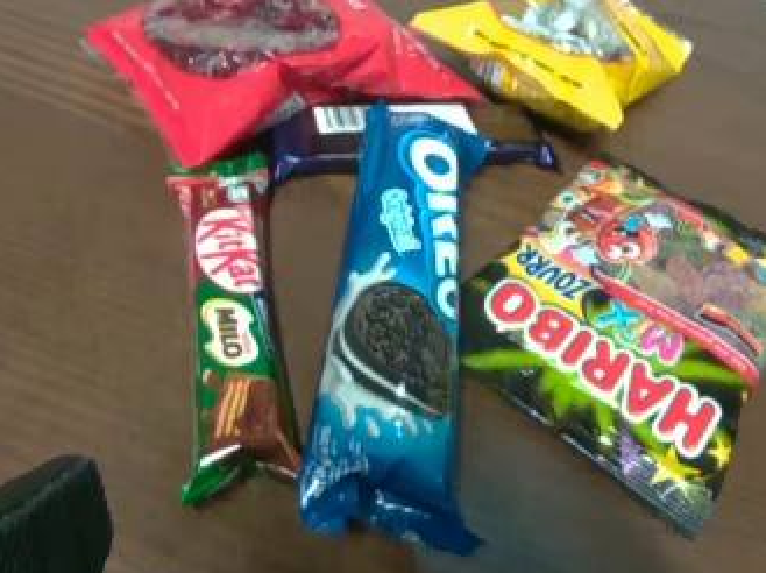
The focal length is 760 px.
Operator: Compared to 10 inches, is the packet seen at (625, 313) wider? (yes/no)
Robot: No.
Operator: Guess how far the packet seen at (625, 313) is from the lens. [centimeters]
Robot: 29.6 centimeters.
